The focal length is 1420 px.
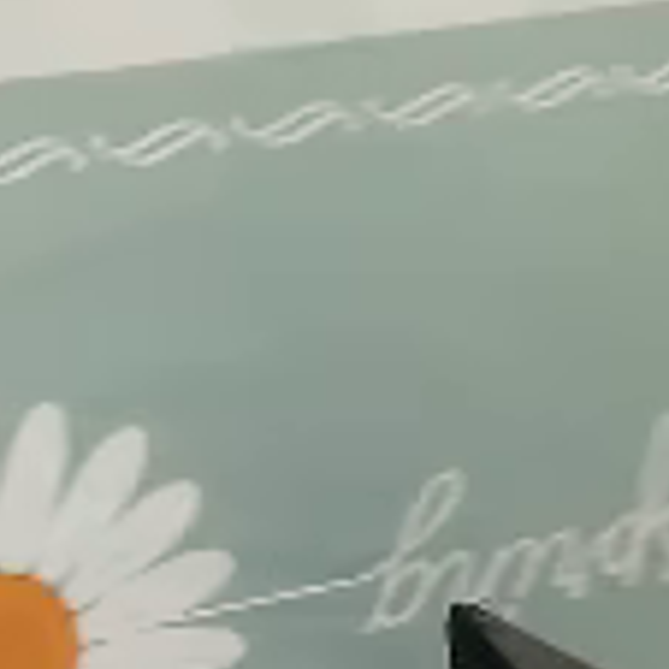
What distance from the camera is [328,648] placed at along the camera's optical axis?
1.148 ft

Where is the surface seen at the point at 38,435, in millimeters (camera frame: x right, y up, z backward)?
(-69, -23, -326)

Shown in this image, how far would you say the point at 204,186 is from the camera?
340 millimetres

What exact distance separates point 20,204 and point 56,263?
16mm

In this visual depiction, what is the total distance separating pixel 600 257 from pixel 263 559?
11.7 cm

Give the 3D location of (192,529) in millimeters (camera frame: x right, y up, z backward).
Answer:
(-34, -47, -338)

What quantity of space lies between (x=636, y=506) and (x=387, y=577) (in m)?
0.07

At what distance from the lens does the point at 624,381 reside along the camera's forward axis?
37.9 cm

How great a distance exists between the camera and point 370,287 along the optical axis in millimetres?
355

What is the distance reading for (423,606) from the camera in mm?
359

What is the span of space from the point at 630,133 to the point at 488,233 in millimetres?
47

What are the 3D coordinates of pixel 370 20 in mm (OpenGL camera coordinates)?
(8, 76, -354)

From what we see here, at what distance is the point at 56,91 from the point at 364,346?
3.78 inches

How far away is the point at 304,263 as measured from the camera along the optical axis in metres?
0.35

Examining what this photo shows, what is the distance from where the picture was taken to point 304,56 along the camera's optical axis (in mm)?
349

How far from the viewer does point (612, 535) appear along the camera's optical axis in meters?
0.38

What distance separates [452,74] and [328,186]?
43 mm

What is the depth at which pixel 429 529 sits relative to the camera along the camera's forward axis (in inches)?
14.15
